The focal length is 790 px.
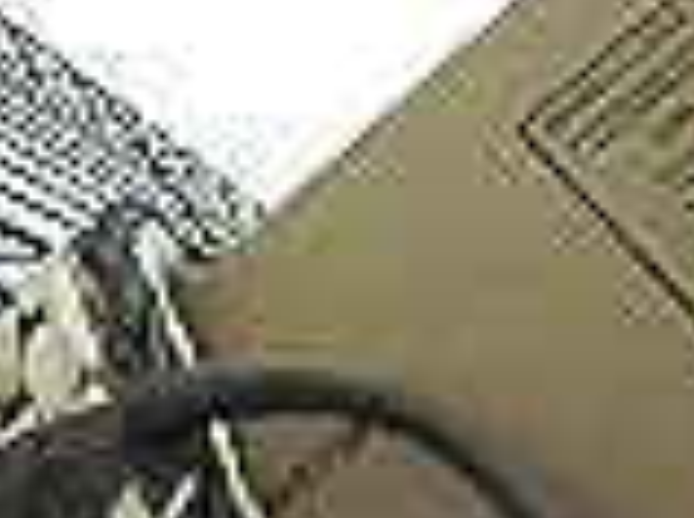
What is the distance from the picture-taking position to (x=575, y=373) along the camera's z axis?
145 millimetres

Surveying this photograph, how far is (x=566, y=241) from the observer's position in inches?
6.16

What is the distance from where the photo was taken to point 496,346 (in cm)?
15.6

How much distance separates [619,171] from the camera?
156 mm

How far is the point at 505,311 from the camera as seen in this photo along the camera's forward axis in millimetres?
158

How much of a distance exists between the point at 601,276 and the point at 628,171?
0.074 feet

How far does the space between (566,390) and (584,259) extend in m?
0.027

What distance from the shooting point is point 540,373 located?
0.488ft

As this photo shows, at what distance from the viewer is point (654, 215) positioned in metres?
0.149

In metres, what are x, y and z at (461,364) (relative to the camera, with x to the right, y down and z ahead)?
(0.023, 0.022, 0.158)

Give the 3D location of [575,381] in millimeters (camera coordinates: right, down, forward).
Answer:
(43, 23, 144)

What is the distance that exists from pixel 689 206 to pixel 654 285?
17 millimetres

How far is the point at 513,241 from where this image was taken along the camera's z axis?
0.535 ft

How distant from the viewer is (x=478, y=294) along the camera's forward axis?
0.163 meters

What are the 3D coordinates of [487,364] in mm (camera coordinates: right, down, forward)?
(28, 21, 155)
